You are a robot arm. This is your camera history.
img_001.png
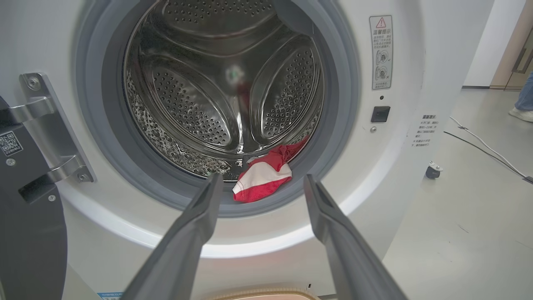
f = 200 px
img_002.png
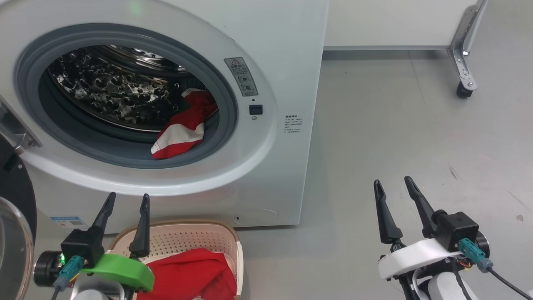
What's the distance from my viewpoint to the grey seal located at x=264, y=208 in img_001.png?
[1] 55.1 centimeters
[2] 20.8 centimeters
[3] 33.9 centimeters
[3]
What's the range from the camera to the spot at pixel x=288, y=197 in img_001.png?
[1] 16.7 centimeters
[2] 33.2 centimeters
[2]
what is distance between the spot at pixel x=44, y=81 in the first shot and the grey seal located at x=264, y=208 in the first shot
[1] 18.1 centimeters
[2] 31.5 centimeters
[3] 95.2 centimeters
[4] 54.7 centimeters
[2]
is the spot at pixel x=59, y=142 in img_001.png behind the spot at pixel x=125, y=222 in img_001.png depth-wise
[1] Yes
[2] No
[2]
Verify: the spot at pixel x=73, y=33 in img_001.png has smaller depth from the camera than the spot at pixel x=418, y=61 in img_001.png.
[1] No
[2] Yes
[2]
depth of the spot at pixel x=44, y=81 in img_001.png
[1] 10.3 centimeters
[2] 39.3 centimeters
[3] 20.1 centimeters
[3]
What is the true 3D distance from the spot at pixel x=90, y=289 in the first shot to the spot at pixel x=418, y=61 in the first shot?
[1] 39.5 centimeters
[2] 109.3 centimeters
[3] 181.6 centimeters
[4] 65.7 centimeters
[4]
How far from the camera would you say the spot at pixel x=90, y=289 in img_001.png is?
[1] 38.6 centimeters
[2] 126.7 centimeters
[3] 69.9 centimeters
[1]
